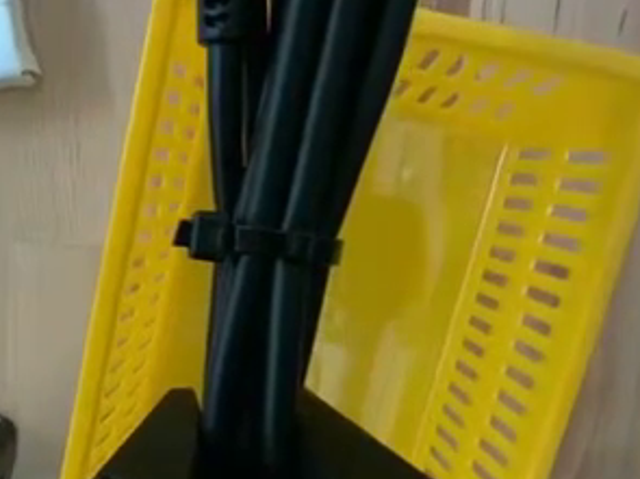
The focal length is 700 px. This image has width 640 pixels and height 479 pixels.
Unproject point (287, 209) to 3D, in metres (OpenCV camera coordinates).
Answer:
(-0.004, -0.004, 0.088)

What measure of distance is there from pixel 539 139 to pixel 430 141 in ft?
0.11

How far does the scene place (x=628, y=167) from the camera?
0.542ft

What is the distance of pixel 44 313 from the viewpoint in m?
0.22

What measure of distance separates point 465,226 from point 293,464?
0.15 metres

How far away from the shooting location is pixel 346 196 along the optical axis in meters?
0.09

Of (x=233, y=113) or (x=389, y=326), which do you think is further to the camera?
(x=389, y=326)

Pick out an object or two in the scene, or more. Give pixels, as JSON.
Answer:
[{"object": "bundled black cable", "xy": [283, 148]}]

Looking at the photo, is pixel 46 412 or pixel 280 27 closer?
pixel 280 27

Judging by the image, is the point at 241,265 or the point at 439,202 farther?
the point at 439,202

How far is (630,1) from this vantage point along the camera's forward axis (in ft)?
0.74

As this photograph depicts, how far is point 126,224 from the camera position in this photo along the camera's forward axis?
15.6 cm

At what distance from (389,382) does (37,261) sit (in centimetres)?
11.9

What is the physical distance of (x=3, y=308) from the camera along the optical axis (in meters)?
0.21

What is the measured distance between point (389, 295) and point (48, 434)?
121 millimetres

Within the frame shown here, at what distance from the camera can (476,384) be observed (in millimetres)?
203

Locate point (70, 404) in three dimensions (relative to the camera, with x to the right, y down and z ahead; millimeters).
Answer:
(-83, 55, 221)

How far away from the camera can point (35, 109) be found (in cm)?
21.0
